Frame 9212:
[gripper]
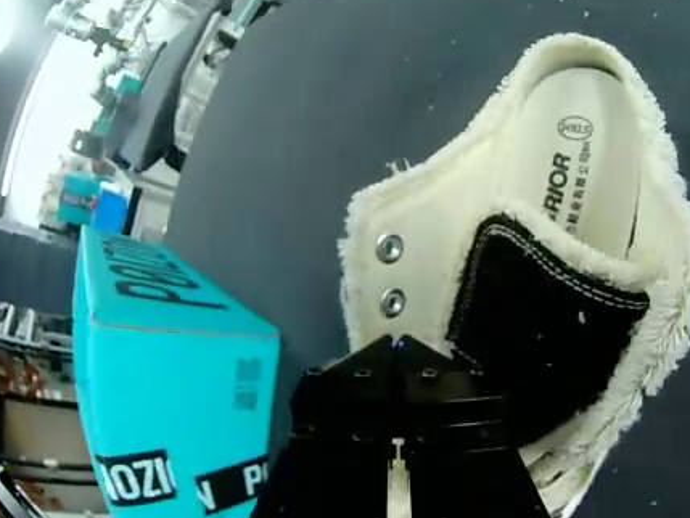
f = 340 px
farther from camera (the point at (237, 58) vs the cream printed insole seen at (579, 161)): point at (237, 58)
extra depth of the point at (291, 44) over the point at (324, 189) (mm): 99
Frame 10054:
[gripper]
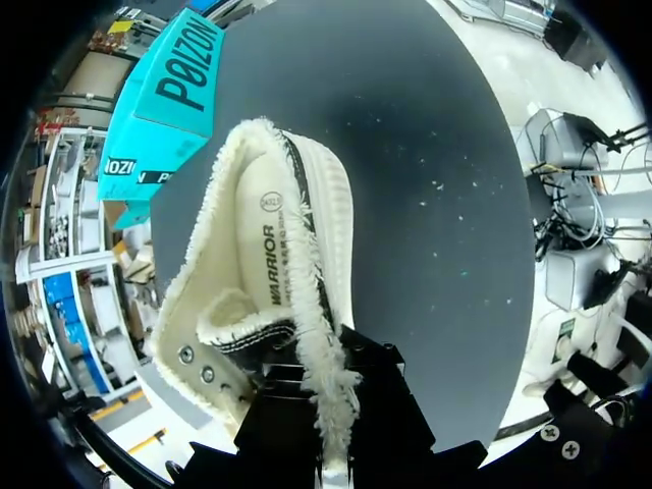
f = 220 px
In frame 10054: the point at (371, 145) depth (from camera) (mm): 201
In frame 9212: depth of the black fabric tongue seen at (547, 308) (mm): 92
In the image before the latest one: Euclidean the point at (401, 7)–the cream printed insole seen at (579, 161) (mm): 237
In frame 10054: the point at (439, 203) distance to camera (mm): 185
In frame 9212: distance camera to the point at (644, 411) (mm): 102
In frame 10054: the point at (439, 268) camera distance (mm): 190
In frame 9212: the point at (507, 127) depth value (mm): 125
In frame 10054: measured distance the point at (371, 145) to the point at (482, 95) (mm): 155
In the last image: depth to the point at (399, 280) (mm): 205
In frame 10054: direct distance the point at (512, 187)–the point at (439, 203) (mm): 88
